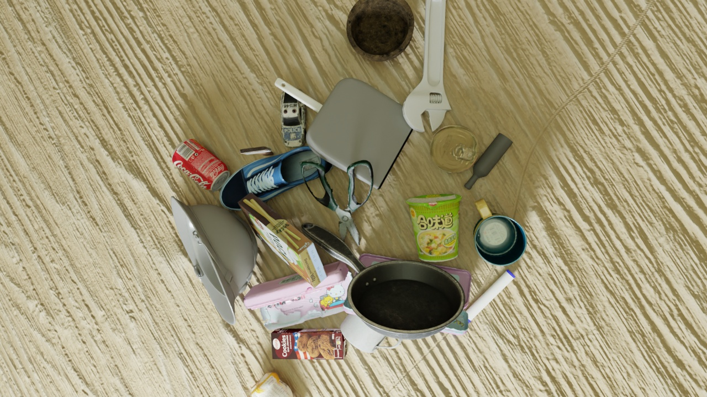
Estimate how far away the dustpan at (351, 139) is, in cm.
91.5
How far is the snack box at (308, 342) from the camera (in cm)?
98.2
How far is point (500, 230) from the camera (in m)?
0.831
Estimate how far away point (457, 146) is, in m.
0.890
